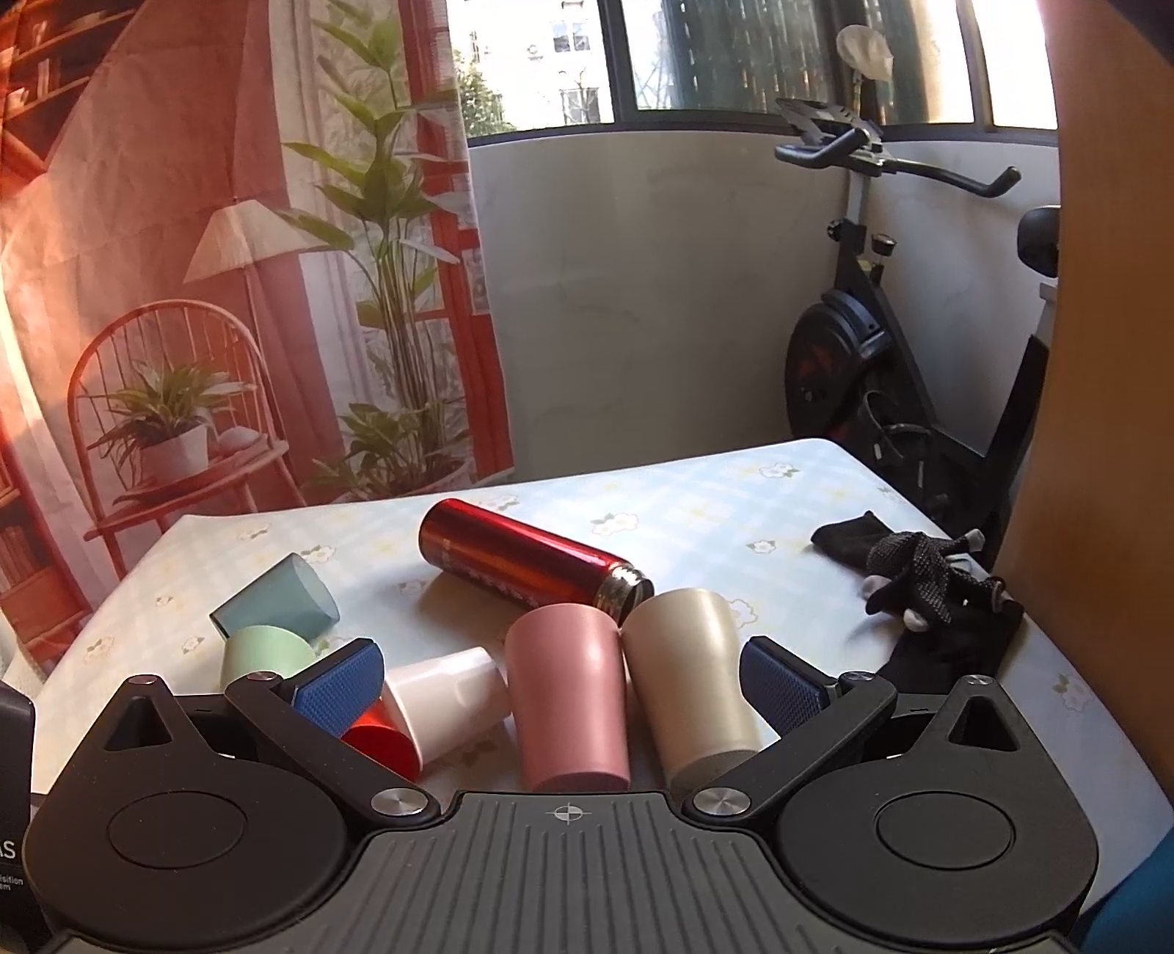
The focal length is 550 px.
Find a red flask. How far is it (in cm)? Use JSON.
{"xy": [540, 568], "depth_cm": 38.7}
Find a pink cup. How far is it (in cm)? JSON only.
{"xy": [564, 664], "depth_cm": 28.7}
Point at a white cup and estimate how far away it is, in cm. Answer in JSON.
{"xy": [450, 700], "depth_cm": 29.1}
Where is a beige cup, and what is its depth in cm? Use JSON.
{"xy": [682, 647], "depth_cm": 28.6}
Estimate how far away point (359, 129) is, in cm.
79.8
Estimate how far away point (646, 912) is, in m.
0.04
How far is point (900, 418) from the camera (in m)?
0.78
